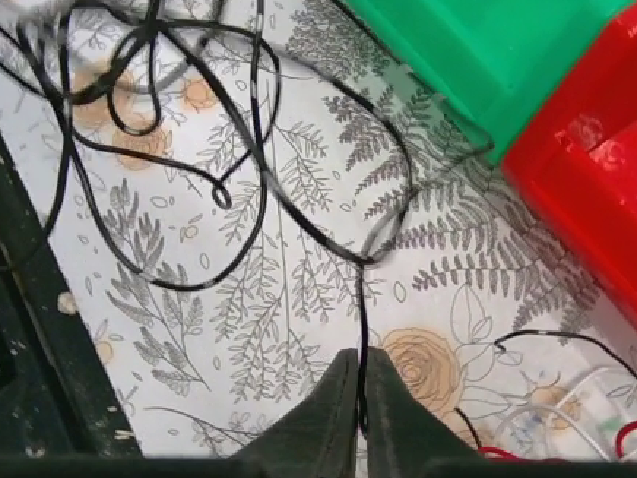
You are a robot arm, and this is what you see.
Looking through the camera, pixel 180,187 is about 282 mm away.
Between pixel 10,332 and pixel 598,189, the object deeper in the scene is pixel 10,332.
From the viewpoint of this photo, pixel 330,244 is 256 mm away.
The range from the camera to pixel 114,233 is 281 mm.
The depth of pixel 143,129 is 298 mm.
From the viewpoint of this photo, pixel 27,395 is 267 mm away.
